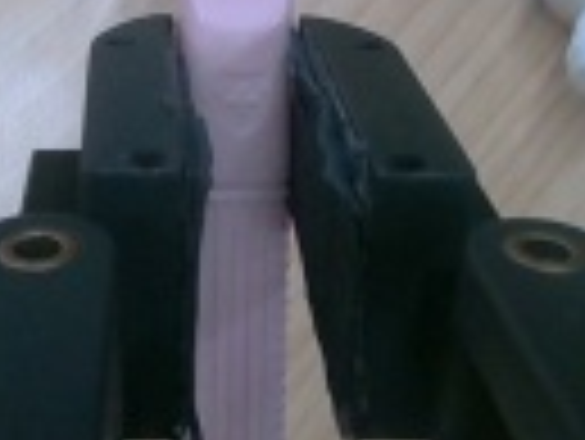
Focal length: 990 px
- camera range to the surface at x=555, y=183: 26.3 centimeters.
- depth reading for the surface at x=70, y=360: 6.5 centimeters.
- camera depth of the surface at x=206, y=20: 9.9 centimeters.
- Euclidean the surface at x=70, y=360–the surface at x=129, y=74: 3.9 centimeters.
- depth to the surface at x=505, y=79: 26.5 centimeters.
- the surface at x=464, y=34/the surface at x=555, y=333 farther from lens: The surface at x=464, y=34.
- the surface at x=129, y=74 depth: 9.6 centimeters.
